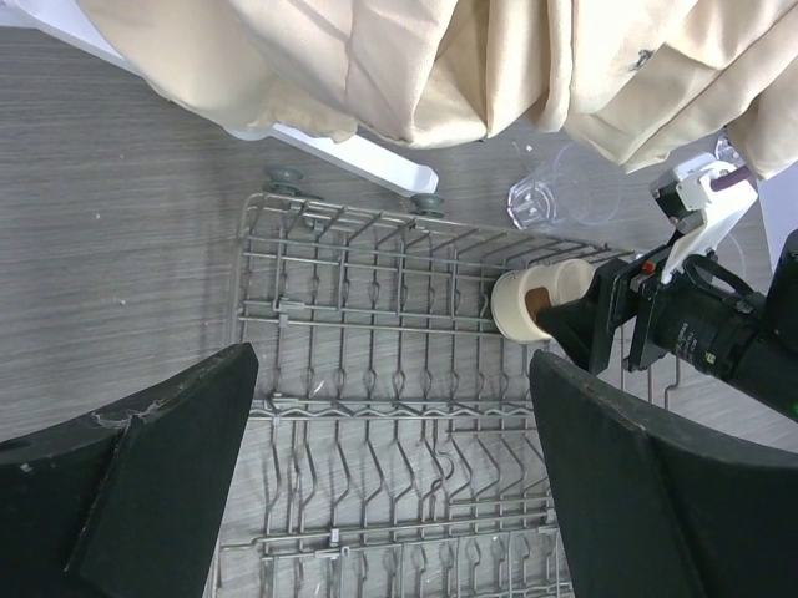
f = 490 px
Q: To close the horizontal gap between the tan-brown opaque cup at (521, 292) and the gripper by moving only the tan-brown opaque cup at (521, 292), should it be shifted right or left?
A: Left.
Q: If the goal is to get the tan-brown opaque cup at (521, 292) nearer the photo's vertical midline, should I tap its left or right side?
A: Right.
Q: If you cut the picture in two and binned the half without the part of the beige cloth at (641, 77), which half, left or right, did you bin?
A: Left.
Q: To centre the beige cloth at (641, 77) by trimming the frame, which side should I trim, left or right?
A: Left.
